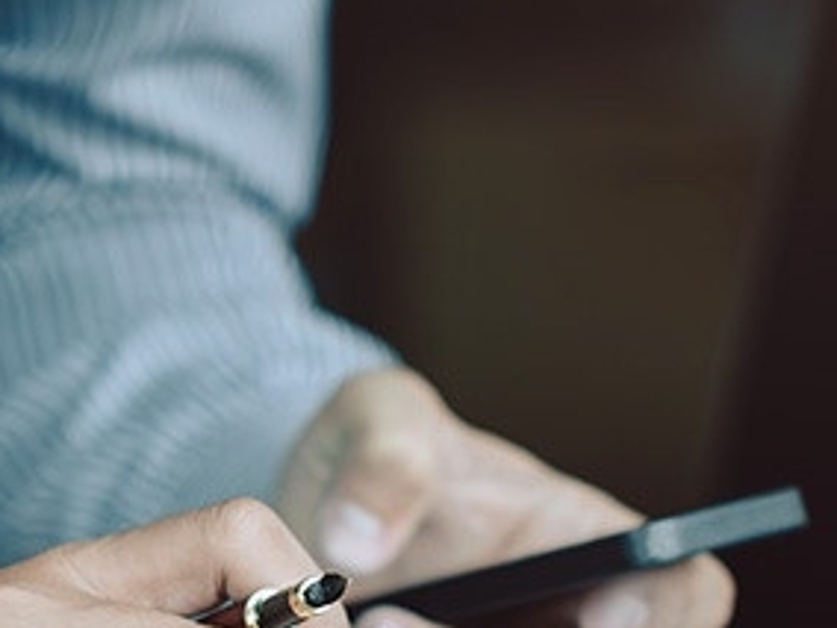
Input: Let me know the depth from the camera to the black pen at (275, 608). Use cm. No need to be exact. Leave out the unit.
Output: 104
